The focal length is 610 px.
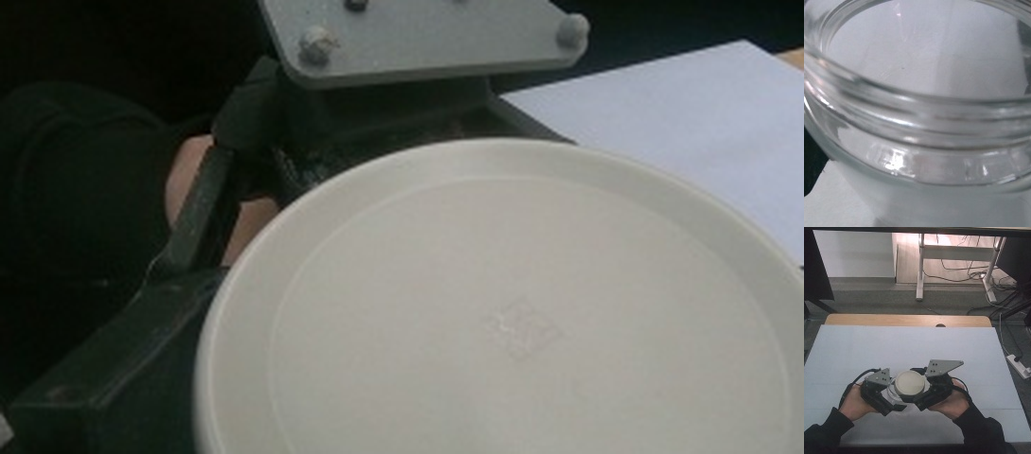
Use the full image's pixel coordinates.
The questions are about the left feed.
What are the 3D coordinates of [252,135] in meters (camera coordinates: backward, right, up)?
(-0.159, -0.037, 0.023)

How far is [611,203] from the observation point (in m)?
0.088

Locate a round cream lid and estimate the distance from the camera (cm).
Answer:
(532, 376), 7.0 cm

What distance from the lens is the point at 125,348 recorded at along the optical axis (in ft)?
0.234

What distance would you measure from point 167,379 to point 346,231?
29 millimetres

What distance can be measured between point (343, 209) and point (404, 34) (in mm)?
50

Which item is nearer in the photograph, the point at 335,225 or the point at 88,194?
the point at 335,225

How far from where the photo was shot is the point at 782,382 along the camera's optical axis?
0.067m

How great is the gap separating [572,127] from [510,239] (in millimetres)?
403

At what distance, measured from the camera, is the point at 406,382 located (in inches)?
2.75

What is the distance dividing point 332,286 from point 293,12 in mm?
63

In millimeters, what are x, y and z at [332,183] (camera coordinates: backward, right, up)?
(-91, -10, 6)

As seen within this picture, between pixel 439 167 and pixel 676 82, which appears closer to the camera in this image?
pixel 439 167

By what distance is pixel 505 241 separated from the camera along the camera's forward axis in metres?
0.084

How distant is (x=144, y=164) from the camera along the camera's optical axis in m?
0.240

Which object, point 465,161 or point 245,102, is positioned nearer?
point 465,161

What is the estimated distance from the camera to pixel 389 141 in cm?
15.5

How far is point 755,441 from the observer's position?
0.062m
